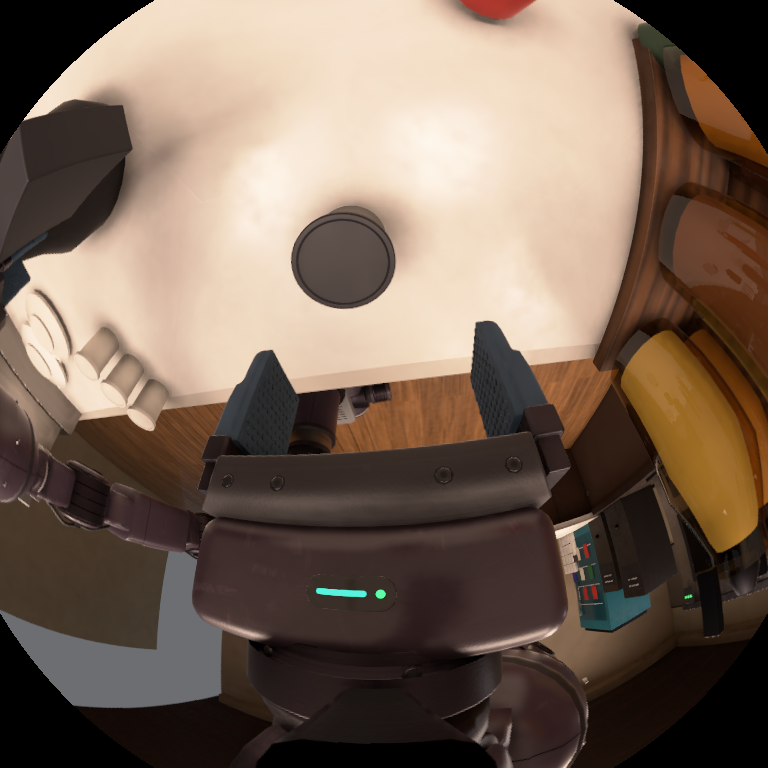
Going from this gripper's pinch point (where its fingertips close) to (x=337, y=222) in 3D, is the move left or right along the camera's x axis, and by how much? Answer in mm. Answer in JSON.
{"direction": "left", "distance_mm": 34}

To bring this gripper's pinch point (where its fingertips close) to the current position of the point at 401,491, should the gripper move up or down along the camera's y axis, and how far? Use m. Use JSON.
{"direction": "down", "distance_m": 0.035}

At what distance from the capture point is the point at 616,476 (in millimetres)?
1784

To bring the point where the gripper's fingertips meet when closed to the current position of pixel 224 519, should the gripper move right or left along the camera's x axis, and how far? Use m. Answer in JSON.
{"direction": "left", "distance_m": 0.041}

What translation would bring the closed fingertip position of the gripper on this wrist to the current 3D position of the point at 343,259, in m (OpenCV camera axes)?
(-0.032, -0.100, 0.087)

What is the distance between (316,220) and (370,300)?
0.091 meters

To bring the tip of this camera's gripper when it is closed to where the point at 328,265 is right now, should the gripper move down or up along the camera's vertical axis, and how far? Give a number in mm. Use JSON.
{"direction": "up", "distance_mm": 96}

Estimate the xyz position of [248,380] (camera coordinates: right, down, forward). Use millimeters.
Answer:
(-59, -2, 107)

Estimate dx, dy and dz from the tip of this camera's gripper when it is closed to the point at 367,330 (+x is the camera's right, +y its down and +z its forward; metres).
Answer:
(-0.020, -0.067, 0.248)

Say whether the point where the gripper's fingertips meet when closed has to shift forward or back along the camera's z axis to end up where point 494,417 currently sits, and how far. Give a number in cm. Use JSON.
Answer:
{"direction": "back", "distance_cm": 3.3}

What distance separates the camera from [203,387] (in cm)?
45.6

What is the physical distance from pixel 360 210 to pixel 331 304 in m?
0.103

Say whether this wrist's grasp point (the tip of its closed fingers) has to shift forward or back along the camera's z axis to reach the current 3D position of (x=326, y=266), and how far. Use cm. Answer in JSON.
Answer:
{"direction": "forward", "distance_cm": 9.1}

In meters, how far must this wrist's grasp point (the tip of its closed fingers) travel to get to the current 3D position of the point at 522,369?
0.069

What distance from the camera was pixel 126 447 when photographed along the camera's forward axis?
273.4cm

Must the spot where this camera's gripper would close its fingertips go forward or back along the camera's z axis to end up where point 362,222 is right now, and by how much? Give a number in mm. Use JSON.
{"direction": "forward", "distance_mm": 61}

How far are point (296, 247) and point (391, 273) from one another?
0.288ft

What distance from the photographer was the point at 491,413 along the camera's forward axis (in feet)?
0.334

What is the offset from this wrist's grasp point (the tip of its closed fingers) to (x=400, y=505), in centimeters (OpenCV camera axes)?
(0.8, 3.7, -7.4)

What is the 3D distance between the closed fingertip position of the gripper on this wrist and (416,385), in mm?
1729
